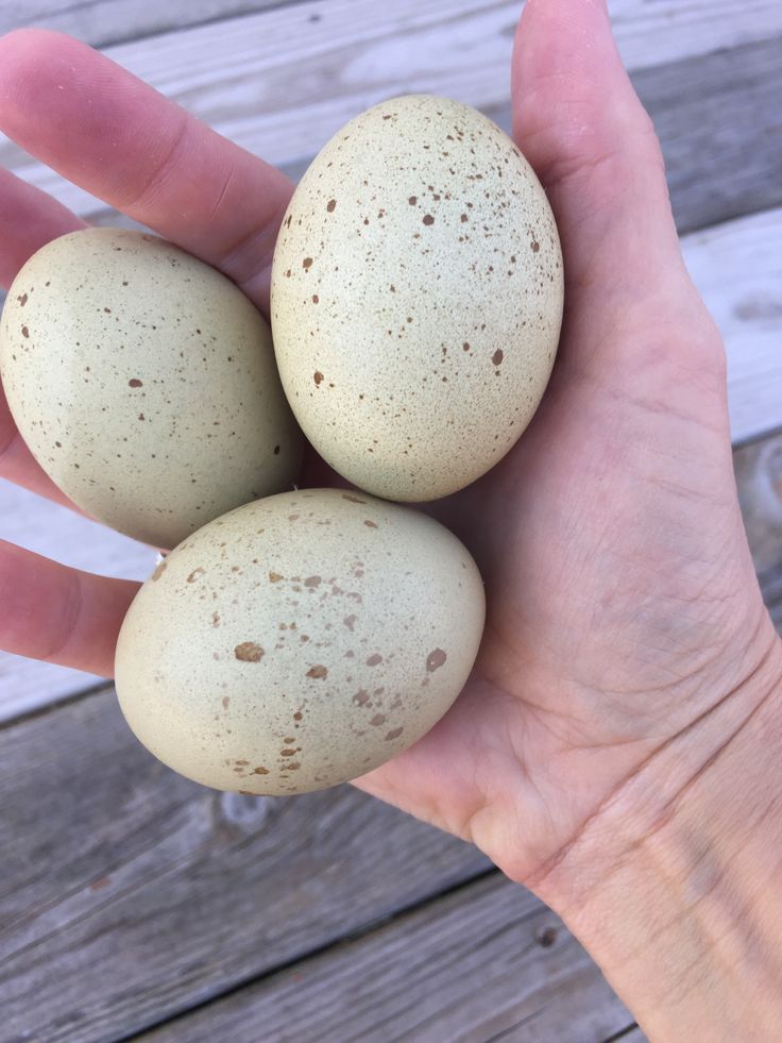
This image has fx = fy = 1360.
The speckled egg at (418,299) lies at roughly 19 cm from the camera.
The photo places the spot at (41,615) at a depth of 22 cm.
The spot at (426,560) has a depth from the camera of 20 cm.
